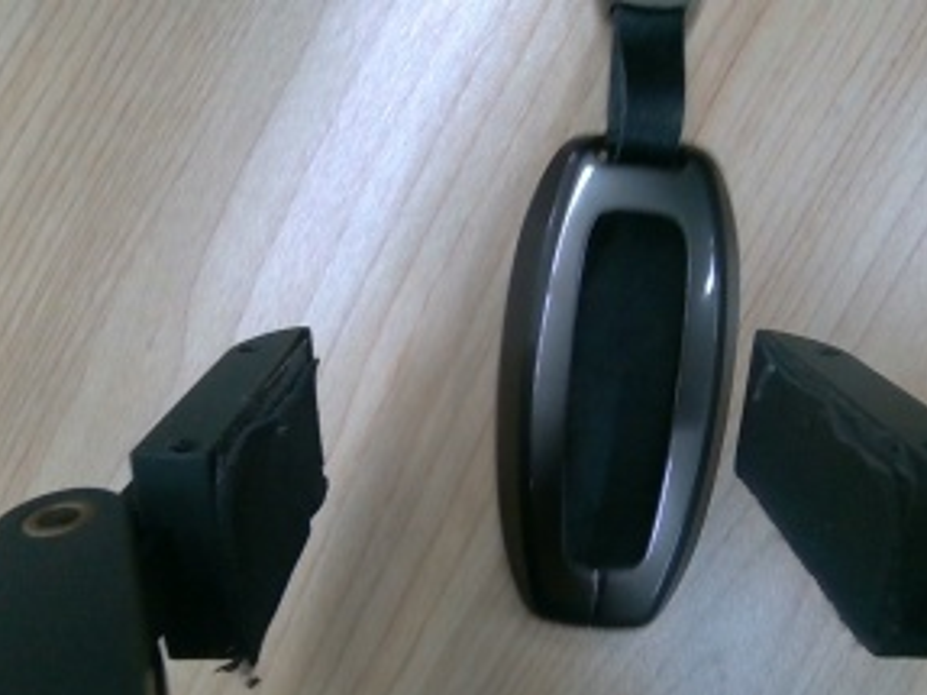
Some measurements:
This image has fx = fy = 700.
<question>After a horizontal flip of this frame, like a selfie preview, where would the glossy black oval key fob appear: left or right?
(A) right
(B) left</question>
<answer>(B)</answer>
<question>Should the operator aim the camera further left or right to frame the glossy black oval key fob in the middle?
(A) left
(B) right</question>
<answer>(B)</answer>
